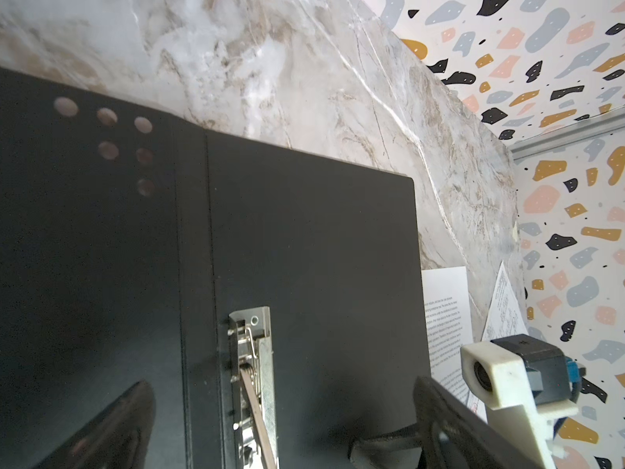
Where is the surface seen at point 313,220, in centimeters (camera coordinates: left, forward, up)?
(0.1, 20.1, 0.9)

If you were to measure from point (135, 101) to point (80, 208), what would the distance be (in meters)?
0.06

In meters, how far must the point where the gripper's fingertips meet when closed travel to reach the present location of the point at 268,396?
0.08

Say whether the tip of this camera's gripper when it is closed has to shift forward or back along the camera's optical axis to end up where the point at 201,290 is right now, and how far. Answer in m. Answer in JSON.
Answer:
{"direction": "forward", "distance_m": 0.046}

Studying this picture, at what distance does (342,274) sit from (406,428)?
124 mm

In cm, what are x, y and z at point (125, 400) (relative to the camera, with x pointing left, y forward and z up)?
(5.7, 7.1, -4.7)

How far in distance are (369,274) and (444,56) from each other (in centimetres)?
35.0

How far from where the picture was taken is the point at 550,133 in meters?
0.62

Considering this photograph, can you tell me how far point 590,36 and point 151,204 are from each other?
57.4cm

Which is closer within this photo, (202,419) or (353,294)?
(202,419)

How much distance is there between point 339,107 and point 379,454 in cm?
26.8

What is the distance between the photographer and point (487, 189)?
1.618 feet

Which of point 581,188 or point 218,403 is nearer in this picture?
point 218,403

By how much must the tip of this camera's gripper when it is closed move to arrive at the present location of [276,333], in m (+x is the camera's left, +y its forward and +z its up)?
(0.013, 0.076, -0.006)

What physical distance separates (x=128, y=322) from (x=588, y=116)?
2.641 ft

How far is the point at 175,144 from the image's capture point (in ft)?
0.45

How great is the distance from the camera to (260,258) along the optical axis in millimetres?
166

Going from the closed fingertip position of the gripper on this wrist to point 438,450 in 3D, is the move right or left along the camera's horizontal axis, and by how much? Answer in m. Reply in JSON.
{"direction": "right", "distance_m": 0.050}

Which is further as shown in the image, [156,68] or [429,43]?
[429,43]

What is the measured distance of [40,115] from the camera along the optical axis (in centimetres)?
10.0

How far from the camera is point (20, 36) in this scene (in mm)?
102

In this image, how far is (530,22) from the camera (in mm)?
375

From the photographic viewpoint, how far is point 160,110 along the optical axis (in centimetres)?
13.5

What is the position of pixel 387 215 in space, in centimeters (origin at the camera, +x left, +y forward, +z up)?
(-7.2, 26.9, 1.6)

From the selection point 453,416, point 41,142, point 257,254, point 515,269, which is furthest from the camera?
point 515,269

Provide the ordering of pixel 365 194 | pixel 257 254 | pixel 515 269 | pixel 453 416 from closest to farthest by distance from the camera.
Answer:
1. pixel 453 416
2. pixel 257 254
3. pixel 365 194
4. pixel 515 269

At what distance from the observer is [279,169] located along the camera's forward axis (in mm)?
185
